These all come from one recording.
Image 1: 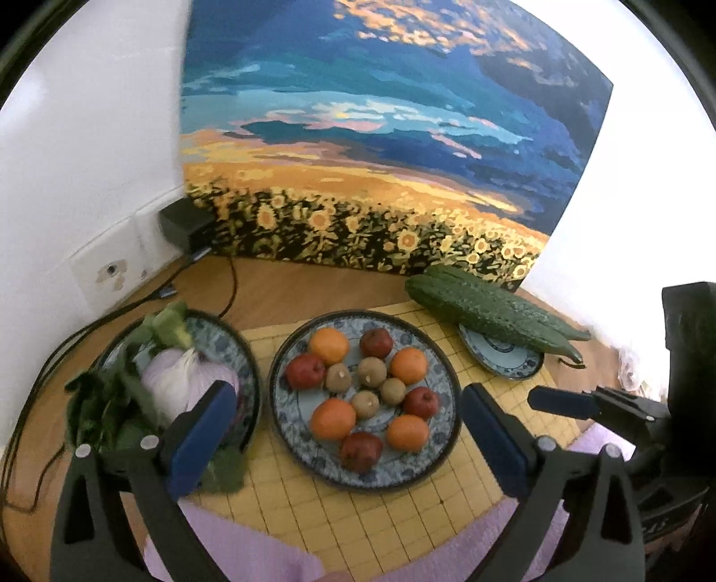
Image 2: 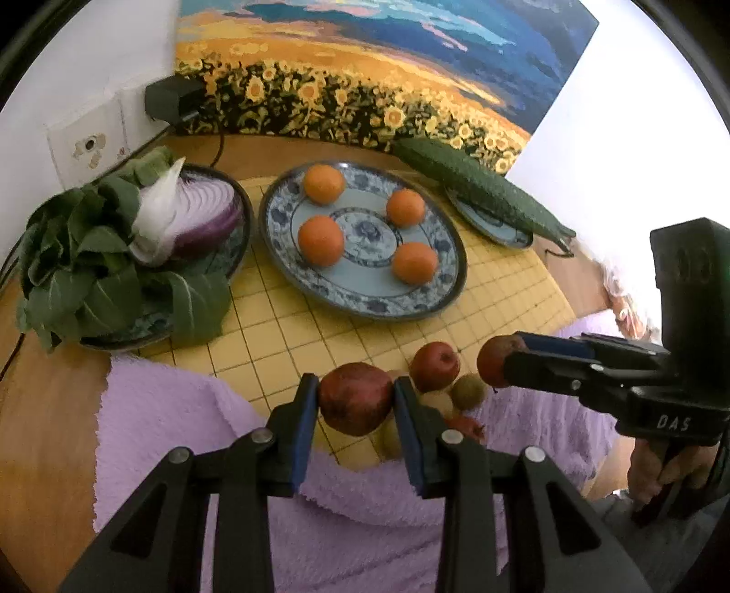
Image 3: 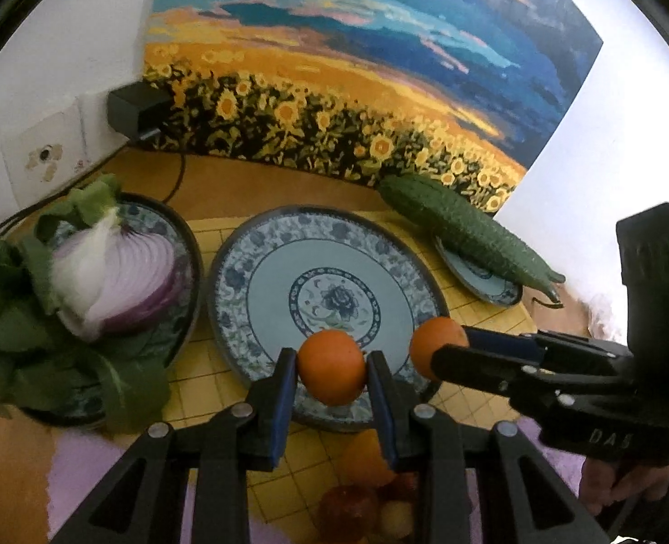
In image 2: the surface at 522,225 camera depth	30.2 cm
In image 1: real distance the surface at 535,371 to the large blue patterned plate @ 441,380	14.3 cm
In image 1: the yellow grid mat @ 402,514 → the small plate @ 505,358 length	22.2 cm
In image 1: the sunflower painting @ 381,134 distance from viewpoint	23.4 cm
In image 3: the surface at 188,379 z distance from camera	13.5 cm
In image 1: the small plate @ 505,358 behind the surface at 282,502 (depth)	12.8 cm
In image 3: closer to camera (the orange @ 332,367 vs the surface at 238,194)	the orange @ 332,367
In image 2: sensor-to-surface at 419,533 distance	11.9 cm
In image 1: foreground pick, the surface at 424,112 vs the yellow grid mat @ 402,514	the yellow grid mat @ 402,514
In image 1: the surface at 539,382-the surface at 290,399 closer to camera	the surface at 290,399
